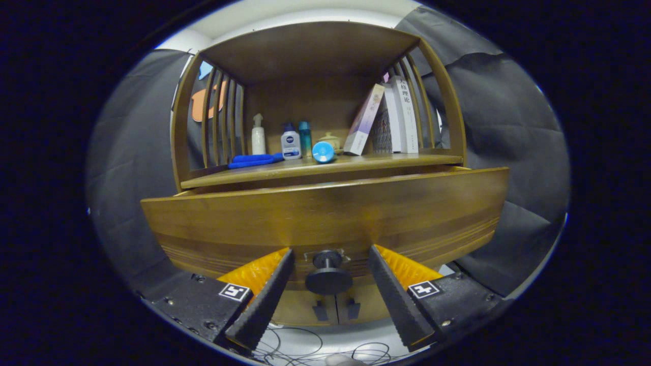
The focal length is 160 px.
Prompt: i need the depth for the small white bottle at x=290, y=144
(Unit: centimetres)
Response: 49.2 centimetres.

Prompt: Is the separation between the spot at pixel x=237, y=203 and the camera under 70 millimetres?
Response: No.

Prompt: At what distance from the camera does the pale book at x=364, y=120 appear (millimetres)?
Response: 369 millimetres.

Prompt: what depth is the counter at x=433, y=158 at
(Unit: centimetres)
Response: 22.5 centimetres.

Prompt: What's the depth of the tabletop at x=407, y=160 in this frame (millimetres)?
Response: 221 millimetres.

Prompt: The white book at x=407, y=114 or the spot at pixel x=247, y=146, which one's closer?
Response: The white book at x=407, y=114.

